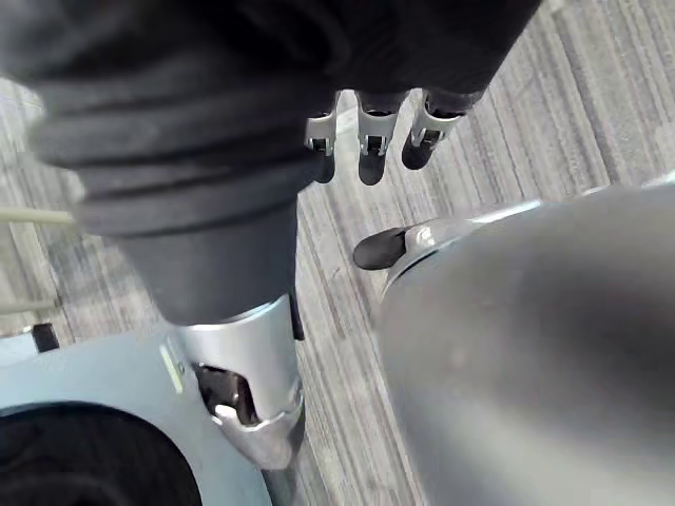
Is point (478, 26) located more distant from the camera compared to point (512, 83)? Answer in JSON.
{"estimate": false}

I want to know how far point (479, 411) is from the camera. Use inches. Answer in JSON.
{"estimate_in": 2.6}

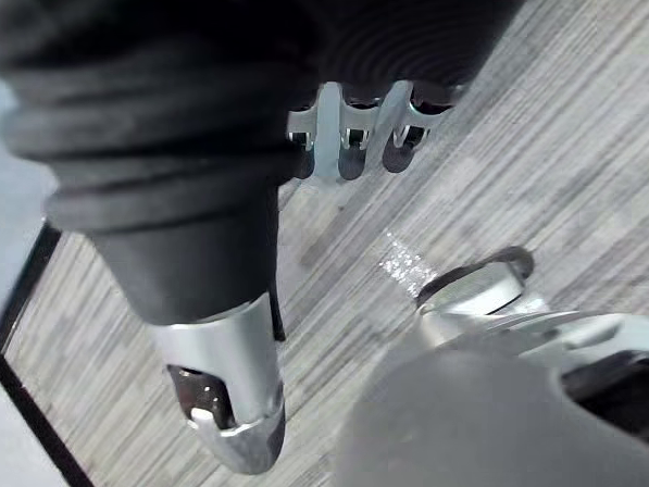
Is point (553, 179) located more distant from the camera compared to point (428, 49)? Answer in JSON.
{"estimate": true}

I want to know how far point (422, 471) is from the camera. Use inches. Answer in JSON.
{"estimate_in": 3.8}

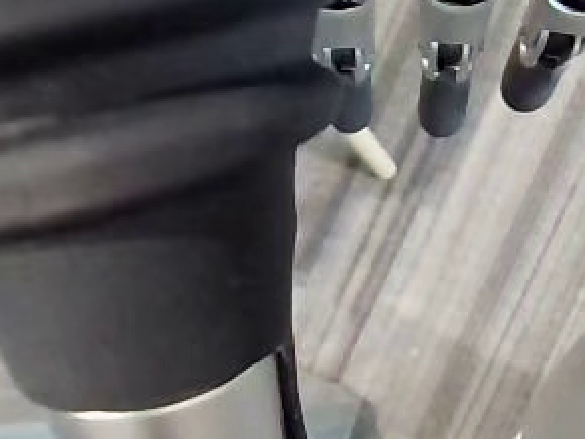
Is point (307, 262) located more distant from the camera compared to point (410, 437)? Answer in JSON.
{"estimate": true}

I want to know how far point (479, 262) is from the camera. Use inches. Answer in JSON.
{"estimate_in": 23.3}

